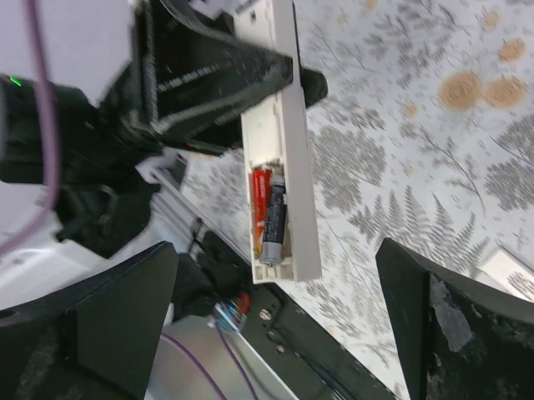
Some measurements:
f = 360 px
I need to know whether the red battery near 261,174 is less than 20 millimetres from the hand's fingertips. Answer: Nope
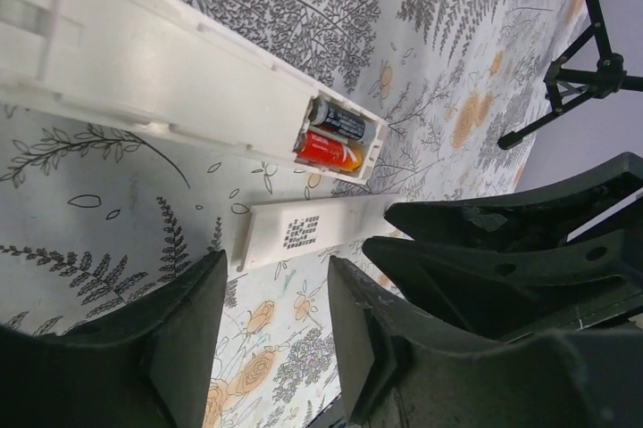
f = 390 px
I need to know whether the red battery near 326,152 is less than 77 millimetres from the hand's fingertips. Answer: Yep
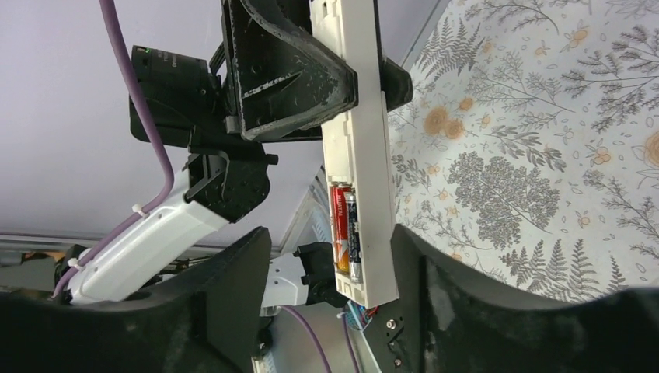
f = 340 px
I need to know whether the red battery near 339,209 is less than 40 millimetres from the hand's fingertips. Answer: Yep
